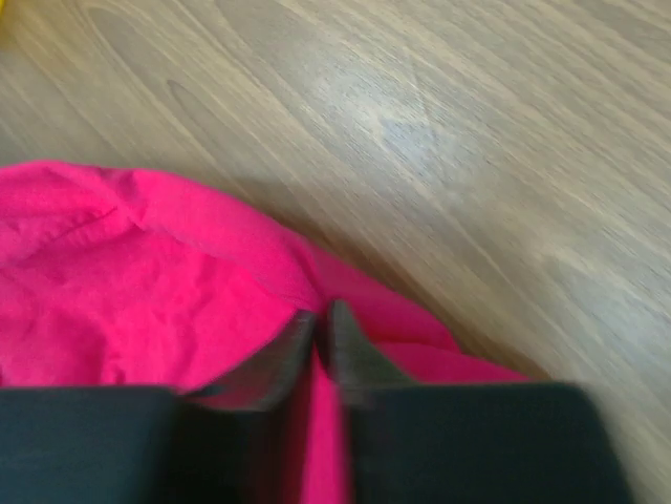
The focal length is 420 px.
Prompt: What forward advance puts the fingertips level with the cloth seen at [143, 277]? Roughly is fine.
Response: About 8 cm along the axis.

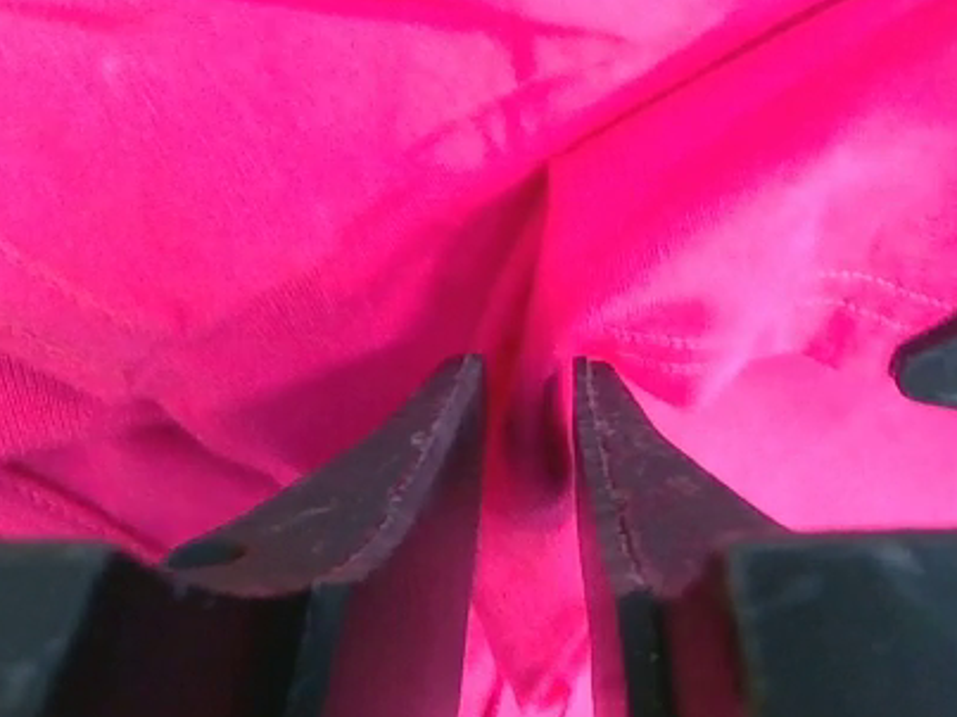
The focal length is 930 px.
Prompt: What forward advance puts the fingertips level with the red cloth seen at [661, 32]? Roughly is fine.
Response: About 5 cm along the axis.

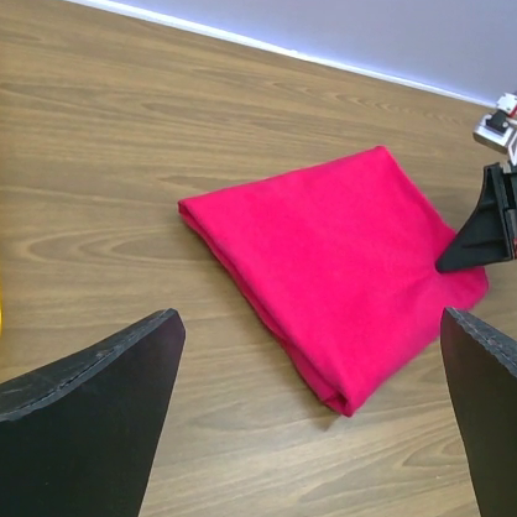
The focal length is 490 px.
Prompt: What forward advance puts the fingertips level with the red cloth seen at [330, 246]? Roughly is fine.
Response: About 22 cm along the axis.

